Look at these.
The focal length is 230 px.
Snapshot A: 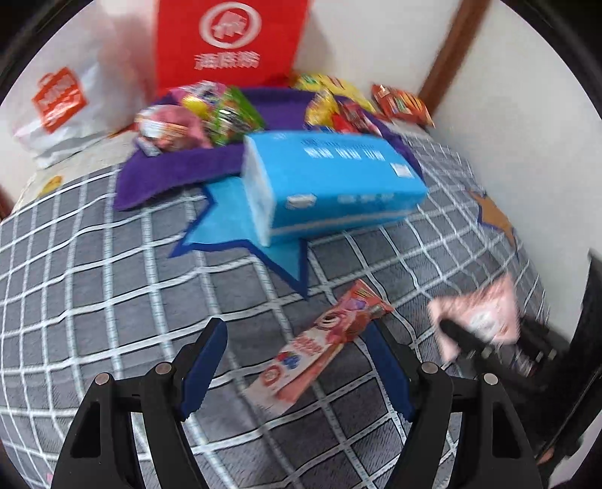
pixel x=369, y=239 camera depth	20.9 centimetres
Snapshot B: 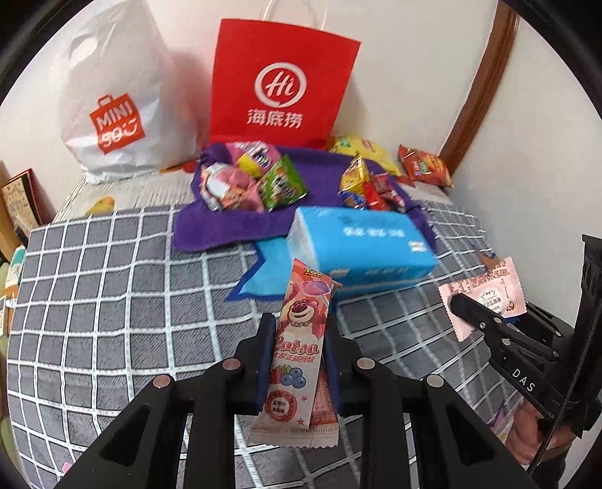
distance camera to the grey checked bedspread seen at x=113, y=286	18.8 centimetres
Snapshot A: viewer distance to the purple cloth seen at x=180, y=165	17.2 centimetres
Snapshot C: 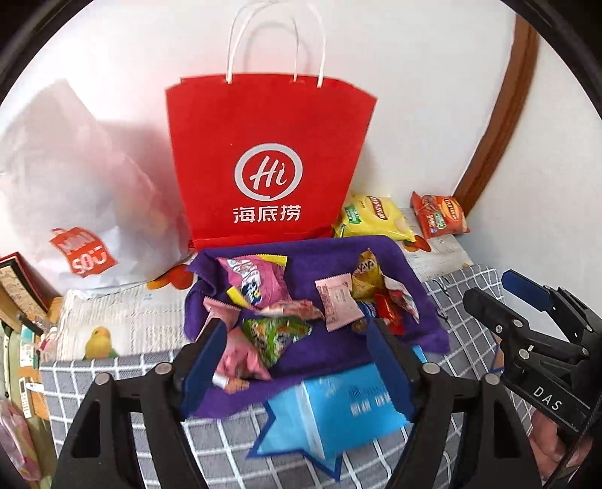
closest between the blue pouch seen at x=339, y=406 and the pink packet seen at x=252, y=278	the blue pouch
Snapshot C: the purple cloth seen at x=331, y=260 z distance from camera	38.1 centimetres
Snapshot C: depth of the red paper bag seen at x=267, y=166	25.9 centimetres
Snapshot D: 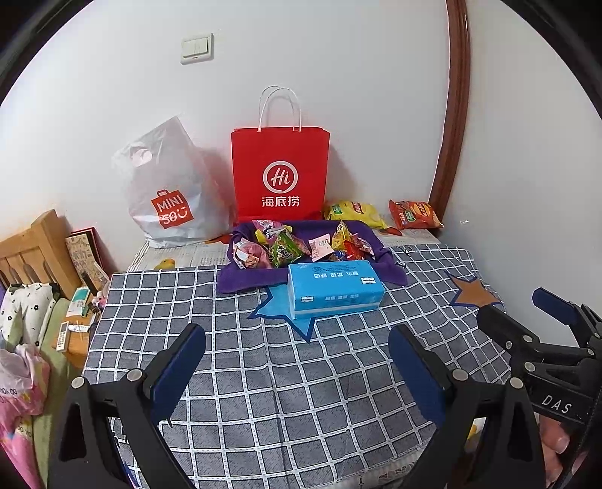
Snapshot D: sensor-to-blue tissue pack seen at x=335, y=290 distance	36.4 centimetres
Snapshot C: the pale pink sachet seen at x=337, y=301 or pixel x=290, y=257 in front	the pale pink sachet seen at x=337, y=301
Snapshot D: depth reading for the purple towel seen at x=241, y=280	41.2 centimetres
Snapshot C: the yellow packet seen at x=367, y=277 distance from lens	33.1 centimetres
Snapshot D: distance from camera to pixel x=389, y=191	71.7 centimetres
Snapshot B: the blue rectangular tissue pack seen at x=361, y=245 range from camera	21.8 centimetres
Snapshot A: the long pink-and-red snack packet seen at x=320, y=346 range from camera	12.5 centimetres
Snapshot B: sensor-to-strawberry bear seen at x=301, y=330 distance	10.4 centimetres
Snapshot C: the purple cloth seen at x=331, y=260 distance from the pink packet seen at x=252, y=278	16.0 centimetres
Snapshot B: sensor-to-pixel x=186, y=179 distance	32.8 centimetres
